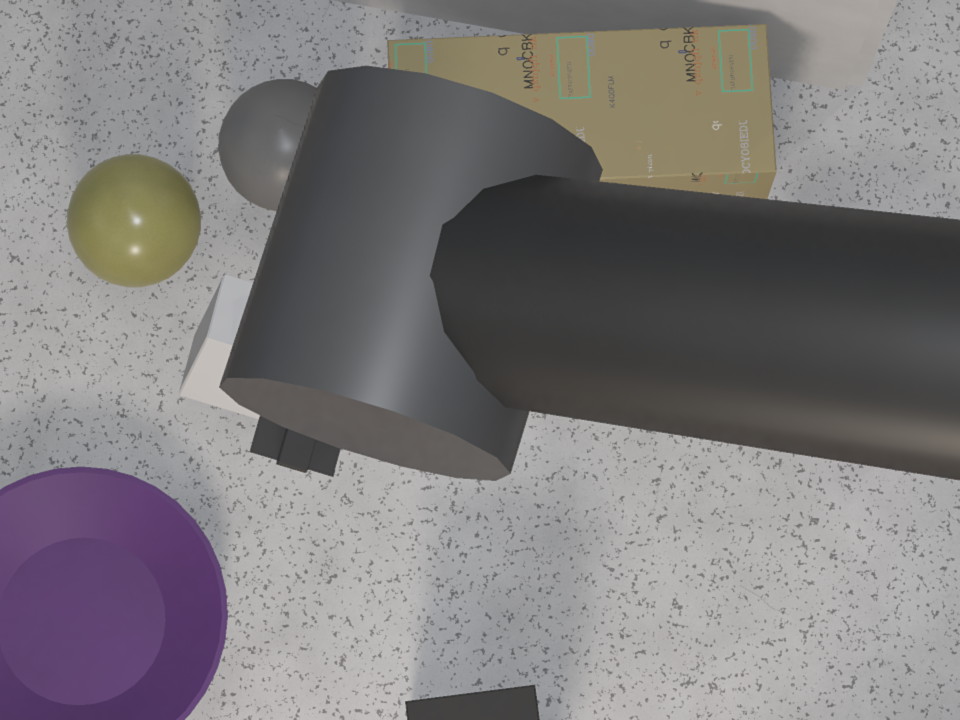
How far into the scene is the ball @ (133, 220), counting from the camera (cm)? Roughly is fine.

I'd estimate 137 centimetres.

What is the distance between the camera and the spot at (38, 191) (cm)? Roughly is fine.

144 centimetres from the camera.

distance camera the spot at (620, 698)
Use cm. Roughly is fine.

Its depth is about 138 centimetres.

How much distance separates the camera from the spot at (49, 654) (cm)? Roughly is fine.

Around 138 centimetres.

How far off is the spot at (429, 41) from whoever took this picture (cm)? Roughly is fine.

The camera is 135 centimetres from the spot at (429, 41).

